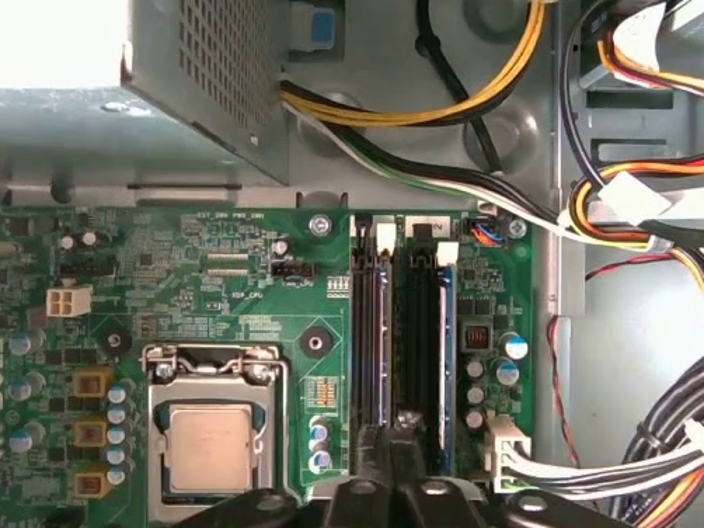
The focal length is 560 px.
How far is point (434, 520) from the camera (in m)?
0.093
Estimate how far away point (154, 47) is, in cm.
7.4
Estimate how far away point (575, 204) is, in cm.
18.1
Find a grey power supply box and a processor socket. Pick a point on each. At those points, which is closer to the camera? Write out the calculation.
Grey power supply box: at (209, 14), depth ≈ 10.2 cm
Processor socket: at (209, 443), depth ≈ 20.0 cm
Comparison: 10.2 < 20.0
Closer to the camera: grey power supply box
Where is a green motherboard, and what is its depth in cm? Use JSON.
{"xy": [35, 309], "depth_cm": 20.5}
